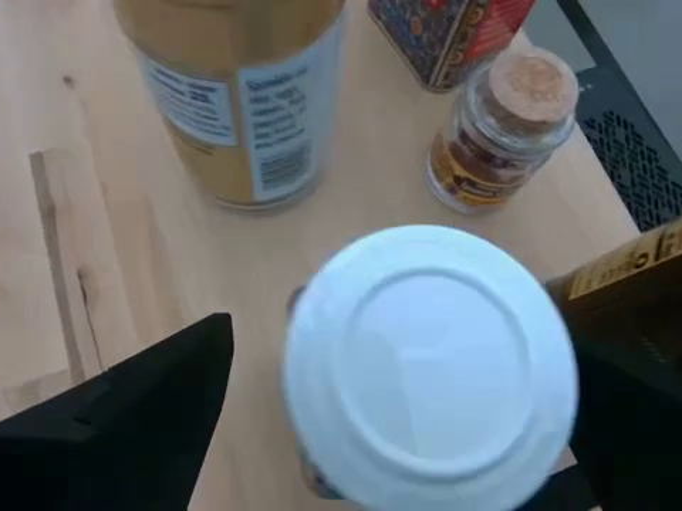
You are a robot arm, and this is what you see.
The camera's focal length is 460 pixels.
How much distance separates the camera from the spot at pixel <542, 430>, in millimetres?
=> Approximately 65 mm.
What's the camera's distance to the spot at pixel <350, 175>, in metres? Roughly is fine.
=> 0.20 m, roughly.
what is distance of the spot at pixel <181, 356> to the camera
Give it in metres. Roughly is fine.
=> The depth is 0.08 m.
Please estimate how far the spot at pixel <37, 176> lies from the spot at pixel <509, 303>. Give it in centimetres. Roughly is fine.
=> Just about 37 cm.
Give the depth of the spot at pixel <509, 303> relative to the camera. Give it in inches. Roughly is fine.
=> Depth: 3 in.
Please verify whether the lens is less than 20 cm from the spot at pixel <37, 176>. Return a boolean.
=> False
